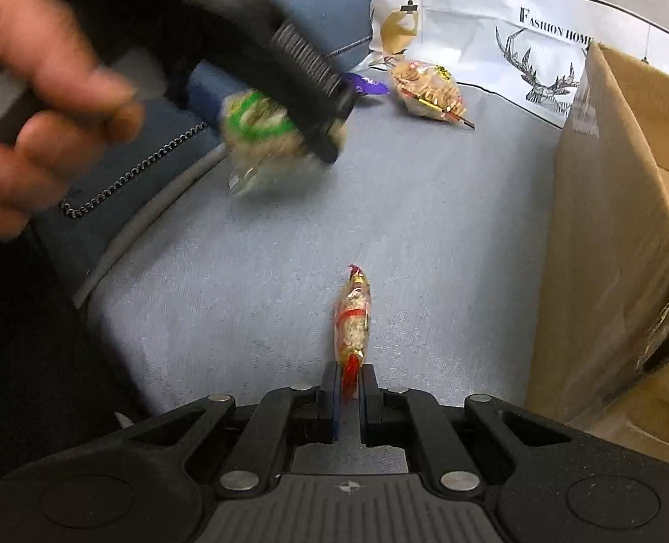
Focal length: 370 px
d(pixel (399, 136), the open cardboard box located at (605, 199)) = 8.9 inches
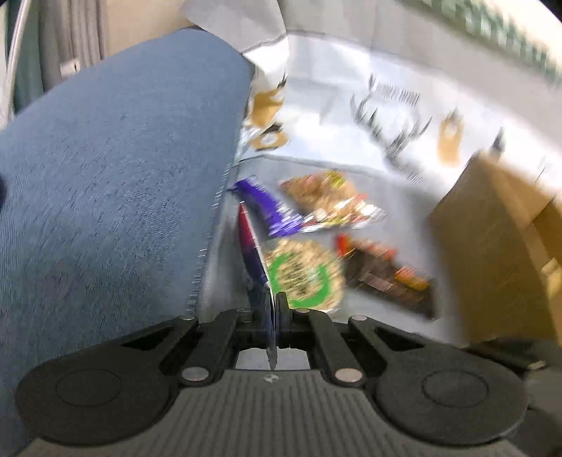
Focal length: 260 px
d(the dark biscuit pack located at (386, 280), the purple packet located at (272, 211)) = 5.3 inches
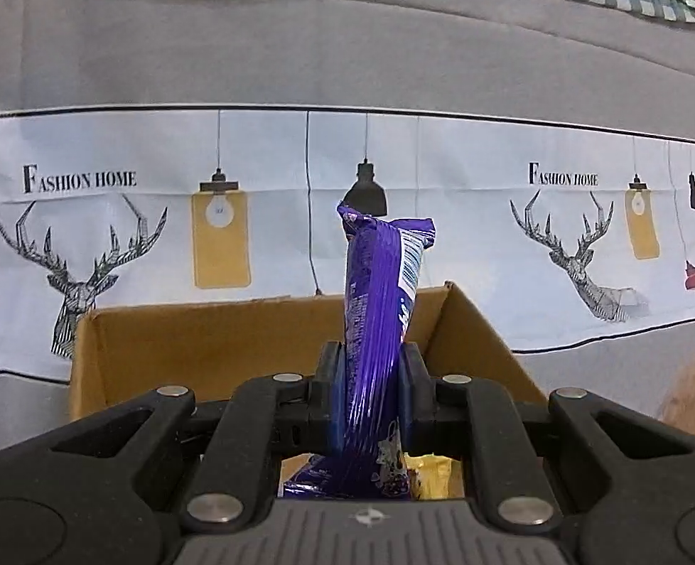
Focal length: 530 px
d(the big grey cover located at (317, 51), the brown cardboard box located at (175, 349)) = 14.0 inches
